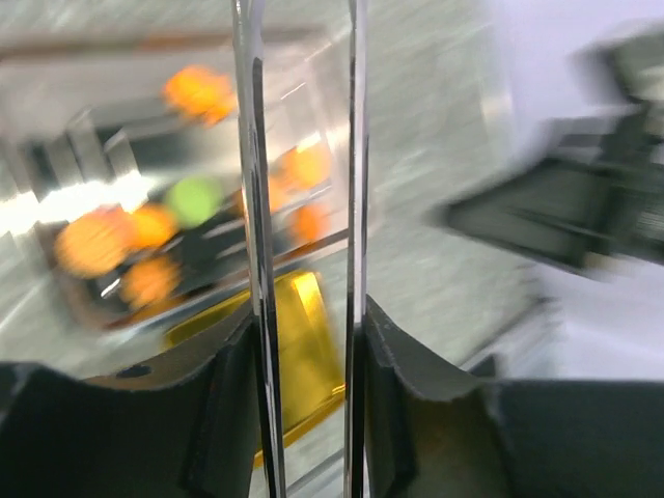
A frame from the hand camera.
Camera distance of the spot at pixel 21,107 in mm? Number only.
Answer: 318
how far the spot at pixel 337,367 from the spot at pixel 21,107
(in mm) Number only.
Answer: 399
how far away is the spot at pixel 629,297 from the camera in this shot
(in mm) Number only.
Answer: 655
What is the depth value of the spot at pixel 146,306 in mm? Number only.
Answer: 370
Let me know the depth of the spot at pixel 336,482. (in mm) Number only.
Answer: 497
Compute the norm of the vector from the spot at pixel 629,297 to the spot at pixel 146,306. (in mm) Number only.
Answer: 715
